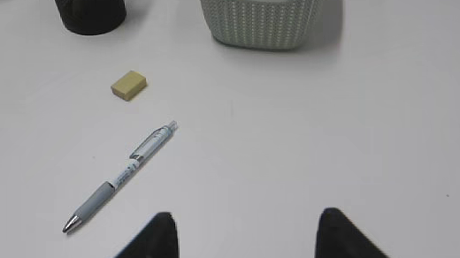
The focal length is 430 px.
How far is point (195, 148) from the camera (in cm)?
42.8
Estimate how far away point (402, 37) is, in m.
0.538
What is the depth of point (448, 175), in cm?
41.5
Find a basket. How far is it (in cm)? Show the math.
Position in the image: (250, 13)
Endpoints: (202, 4), (321, 4)
Size in pixels = 321 - 202 = 119 px
Physical size ≈ 13.2 cm
Depth = focal length × physical size / size in pixels = 430 × 13.2 / 119 = 47.7 cm
